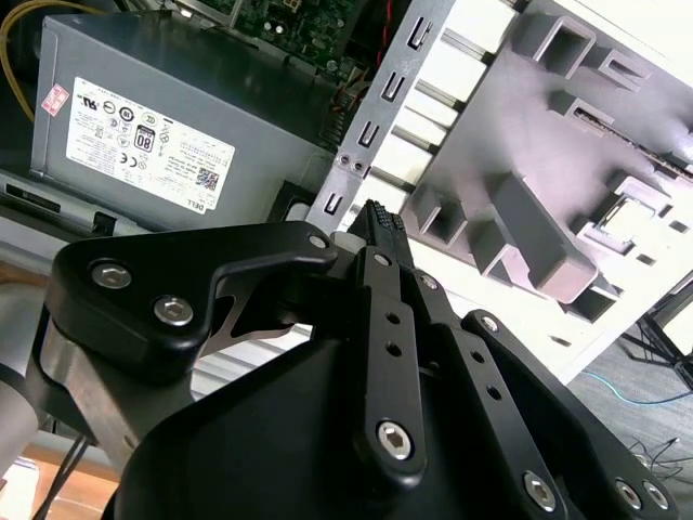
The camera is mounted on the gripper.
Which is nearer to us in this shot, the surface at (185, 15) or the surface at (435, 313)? The surface at (435, 313)
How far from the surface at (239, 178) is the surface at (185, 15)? 15.9 cm
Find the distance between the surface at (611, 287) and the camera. 38.8 cm
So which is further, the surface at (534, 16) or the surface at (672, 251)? The surface at (672, 251)
